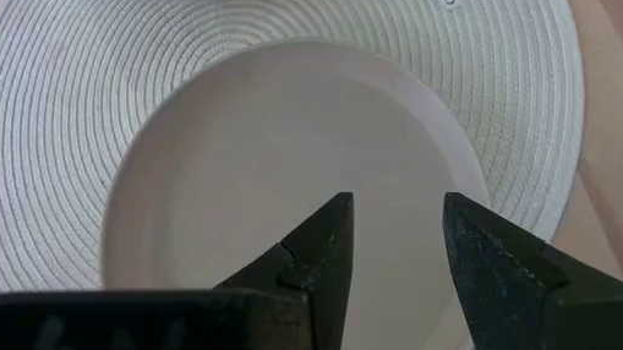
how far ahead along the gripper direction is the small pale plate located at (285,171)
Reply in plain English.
It's 3.7 in.
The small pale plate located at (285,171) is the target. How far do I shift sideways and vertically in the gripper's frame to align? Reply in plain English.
The gripper should go 2.0 in to the left and 1.3 in down.
